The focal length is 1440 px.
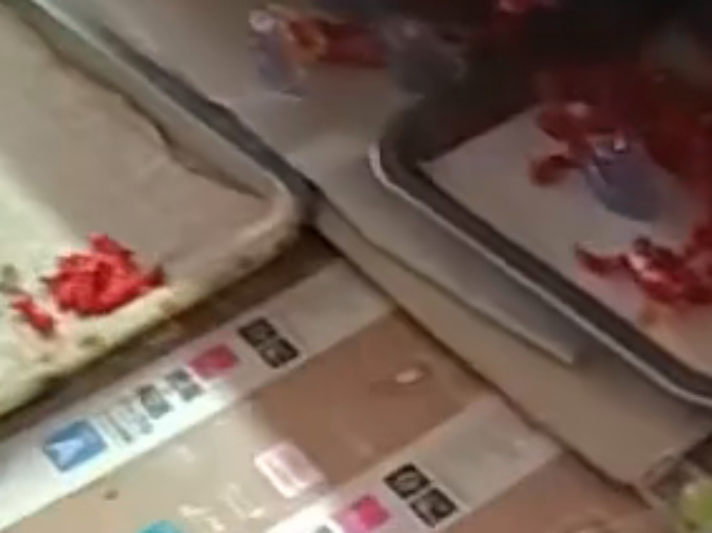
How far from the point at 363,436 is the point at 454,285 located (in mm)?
75

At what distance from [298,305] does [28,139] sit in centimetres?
17.9

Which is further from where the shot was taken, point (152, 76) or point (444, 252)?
point (152, 76)

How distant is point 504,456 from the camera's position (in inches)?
19.94

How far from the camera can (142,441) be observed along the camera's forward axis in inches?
20.76

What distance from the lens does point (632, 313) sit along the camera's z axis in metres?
0.525

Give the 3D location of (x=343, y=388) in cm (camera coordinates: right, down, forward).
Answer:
(-0.5, 4.6, 53.8)

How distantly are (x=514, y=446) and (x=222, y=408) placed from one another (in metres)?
0.110

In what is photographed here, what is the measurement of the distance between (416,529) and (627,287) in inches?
4.82

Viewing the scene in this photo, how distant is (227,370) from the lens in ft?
1.808

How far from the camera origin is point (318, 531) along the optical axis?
0.489 metres

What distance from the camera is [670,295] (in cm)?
52.3

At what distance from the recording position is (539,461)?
503mm

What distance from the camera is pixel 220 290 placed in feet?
1.822

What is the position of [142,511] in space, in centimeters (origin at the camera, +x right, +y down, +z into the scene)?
(-7.5, 8.6, 50.3)

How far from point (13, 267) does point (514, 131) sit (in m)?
0.217

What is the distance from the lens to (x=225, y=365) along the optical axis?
55.4 cm

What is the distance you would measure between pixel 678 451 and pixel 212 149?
0.252m

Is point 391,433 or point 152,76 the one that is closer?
point 391,433

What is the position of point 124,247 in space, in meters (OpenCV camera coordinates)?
(-0.097, -0.008, 0.604)
